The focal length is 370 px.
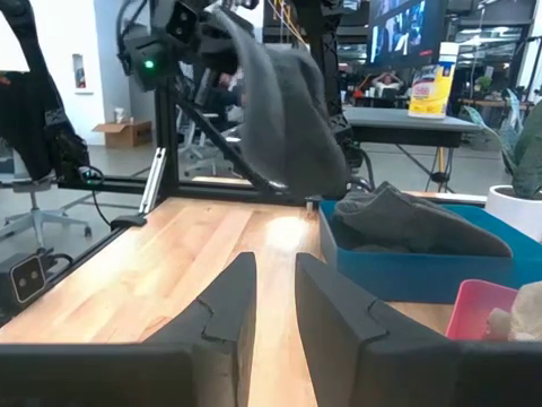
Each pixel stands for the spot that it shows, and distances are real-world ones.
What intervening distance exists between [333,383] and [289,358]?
0.307 m

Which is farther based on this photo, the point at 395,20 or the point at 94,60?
the point at 94,60

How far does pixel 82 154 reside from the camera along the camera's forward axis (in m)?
0.821

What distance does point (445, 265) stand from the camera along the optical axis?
43.1cm

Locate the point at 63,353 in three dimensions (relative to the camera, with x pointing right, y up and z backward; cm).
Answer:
(-1.9, -1.4, -3.2)

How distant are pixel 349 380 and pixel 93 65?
527.6 centimetres

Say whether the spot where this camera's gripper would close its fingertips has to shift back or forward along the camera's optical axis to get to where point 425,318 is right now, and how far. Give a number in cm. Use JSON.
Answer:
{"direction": "forward", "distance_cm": 31.5}

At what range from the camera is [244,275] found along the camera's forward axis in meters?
0.086

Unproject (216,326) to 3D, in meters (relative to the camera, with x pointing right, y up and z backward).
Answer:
(-0.009, -0.021, -0.062)

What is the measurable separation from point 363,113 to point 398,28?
26.0 centimetres

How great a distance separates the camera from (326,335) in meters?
0.078

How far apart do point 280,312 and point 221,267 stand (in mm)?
127

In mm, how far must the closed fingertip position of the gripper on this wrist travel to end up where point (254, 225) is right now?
560

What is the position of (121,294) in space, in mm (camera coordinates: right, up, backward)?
(-185, -112, -439)

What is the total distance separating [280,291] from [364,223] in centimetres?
13.5

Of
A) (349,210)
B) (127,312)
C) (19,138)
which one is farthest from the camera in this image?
(19,138)

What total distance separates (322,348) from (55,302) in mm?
435

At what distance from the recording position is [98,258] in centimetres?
52.1

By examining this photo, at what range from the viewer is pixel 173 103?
75.1cm

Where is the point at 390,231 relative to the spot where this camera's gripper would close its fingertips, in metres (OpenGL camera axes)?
(0.142, -0.015, -0.350)

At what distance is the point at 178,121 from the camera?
78.2 centimetres

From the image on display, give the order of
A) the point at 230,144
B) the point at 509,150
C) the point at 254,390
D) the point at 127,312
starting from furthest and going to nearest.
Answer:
the point at 230,144 > the point at 509,150 > the point at 127,312 > the point at 254,390

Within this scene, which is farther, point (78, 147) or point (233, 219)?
point (78, 147)

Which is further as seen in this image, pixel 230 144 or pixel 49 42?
pixel 49 42

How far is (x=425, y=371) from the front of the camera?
0.046 metres

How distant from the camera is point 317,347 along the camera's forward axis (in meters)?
0.083

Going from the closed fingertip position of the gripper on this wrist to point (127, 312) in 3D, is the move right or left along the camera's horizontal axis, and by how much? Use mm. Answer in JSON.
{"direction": "left", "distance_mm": 166}
